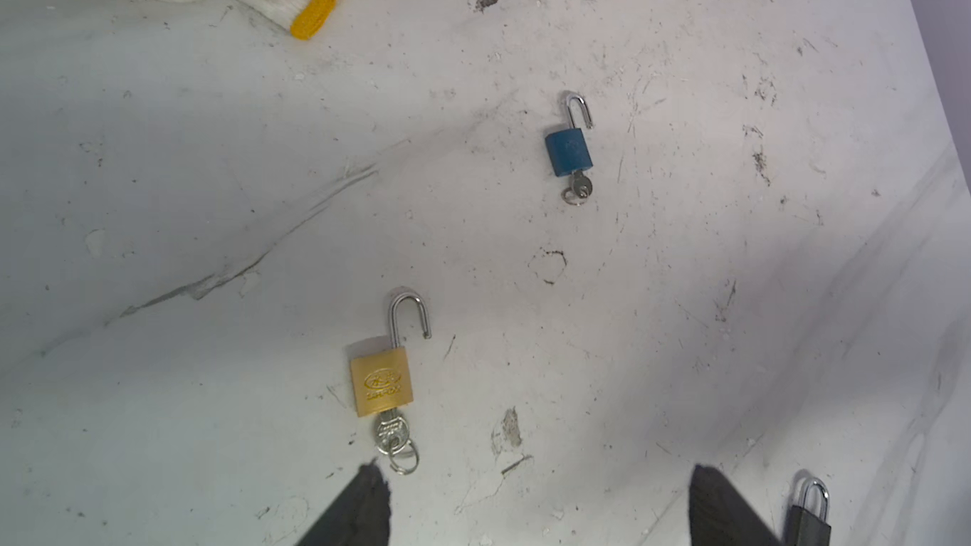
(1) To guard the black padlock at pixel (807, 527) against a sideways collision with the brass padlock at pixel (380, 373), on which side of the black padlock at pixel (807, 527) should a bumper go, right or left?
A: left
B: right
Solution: A
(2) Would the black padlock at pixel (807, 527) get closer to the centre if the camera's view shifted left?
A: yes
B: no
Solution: B
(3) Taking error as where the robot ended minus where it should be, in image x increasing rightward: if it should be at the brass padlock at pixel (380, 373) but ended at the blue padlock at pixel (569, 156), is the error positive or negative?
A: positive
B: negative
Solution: A
